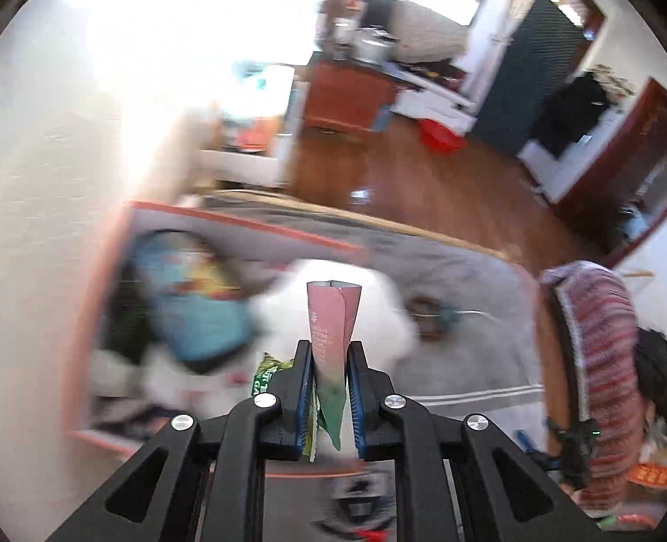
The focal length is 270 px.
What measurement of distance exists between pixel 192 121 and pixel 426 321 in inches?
25.44

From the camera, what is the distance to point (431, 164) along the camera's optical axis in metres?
1.651

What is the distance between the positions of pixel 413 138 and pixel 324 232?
163.1cm

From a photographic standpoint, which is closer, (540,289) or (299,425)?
(299,425)

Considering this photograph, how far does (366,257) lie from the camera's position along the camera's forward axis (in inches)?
21.73

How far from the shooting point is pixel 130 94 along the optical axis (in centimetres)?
21.9

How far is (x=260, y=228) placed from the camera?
1.201 feet

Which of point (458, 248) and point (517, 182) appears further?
point (517, 182)

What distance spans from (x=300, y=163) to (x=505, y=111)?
2.264m

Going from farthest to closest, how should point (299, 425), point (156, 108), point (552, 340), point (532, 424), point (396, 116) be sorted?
point (396, 116) → point (552, 340) → point (532, 424) → point (156, 108) → point (299, 425)

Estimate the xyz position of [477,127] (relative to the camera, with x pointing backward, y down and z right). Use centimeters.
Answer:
(-216.6, -143.6, 143.9)

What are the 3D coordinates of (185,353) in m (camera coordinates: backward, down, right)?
(-0.229, 0.081, -0.145)

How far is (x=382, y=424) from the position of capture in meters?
0.070

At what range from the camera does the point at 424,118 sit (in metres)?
1.877

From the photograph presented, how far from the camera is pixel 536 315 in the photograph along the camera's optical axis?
3.956ft

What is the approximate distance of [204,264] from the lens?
315 millimetres

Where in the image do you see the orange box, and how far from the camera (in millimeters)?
(106, 298), 249 millimeters

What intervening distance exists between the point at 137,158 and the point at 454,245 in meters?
0.720

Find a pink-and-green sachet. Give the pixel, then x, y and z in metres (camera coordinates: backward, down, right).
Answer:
(332, 333), at (-0.096, 0.022, 0.000)
